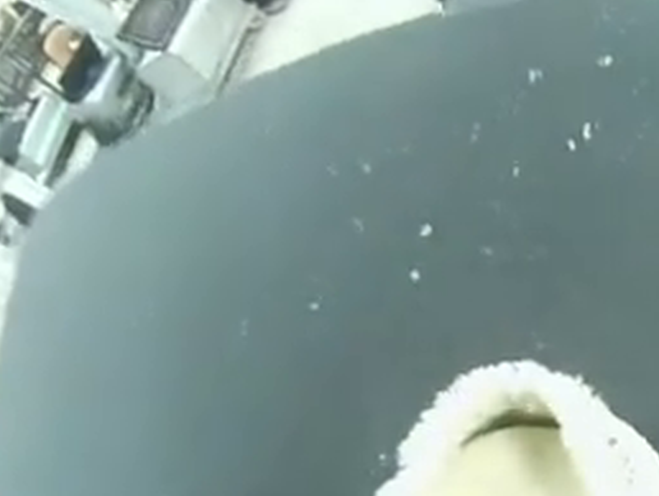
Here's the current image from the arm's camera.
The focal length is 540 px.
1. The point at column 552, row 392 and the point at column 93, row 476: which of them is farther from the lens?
The point at column 93, row 476.
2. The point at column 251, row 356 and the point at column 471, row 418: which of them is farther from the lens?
The point at column 251, row 356.
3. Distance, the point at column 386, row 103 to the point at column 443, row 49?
Approx. 38 millimetres.
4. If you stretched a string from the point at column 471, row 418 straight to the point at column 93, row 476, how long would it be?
Approx. 264 millimetres.
